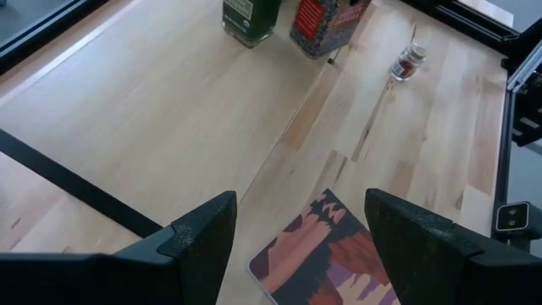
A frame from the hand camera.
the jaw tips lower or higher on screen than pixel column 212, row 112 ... Lower.
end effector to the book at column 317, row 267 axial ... 17.4 cm.
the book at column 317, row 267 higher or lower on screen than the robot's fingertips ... Lower.
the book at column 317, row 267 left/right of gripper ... Right.
